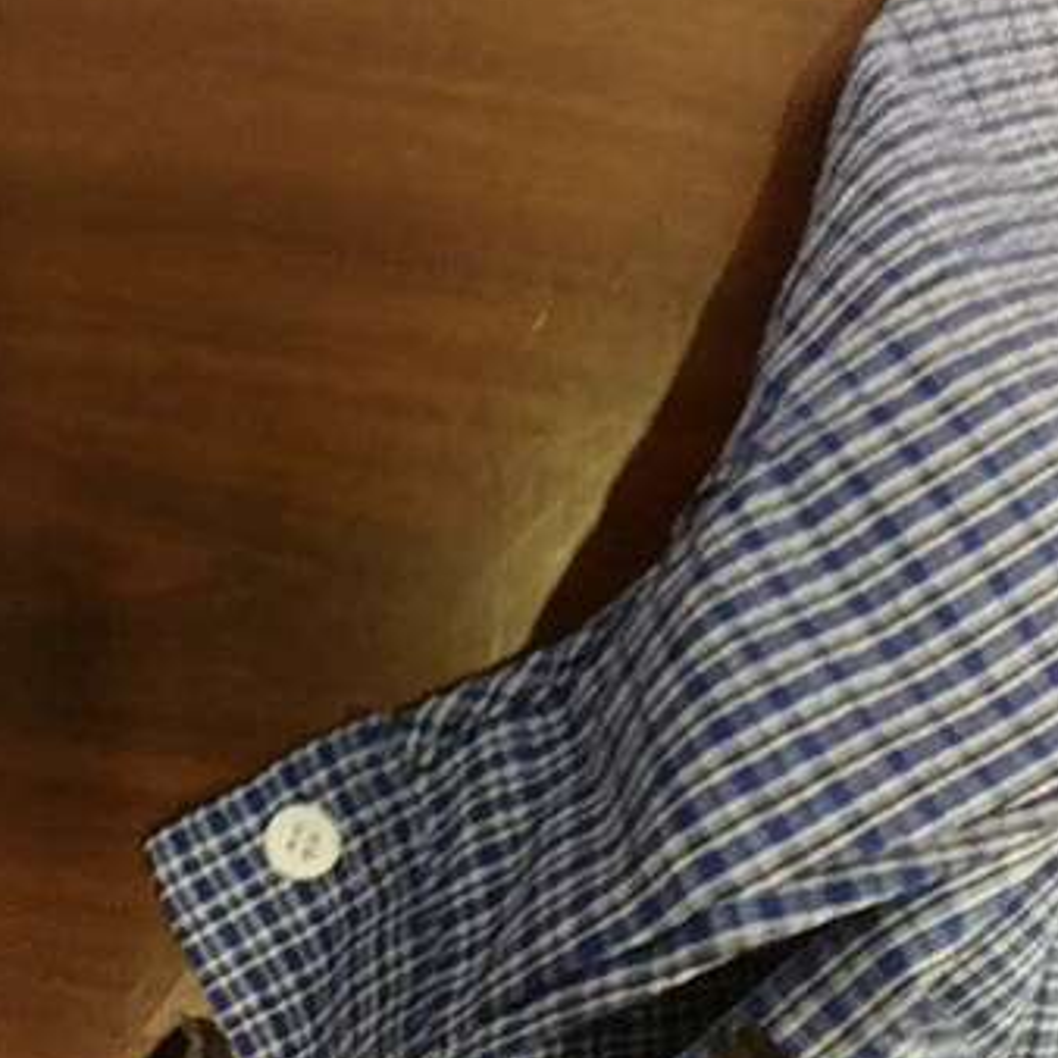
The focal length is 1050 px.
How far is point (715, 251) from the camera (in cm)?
18.8
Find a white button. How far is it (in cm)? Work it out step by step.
Location: (302, 843)
Edges: (276, 817), (331, 872)
Apparent span = √((331 - 276)² + (872 - 817)²) = 78 px
Physical span ≈ 1.3 cm
Distance = focal length · physical span / apparent span = 1050 · 1.3 / 78 = 17.5 cm
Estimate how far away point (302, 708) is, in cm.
17.4
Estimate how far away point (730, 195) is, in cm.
19.0
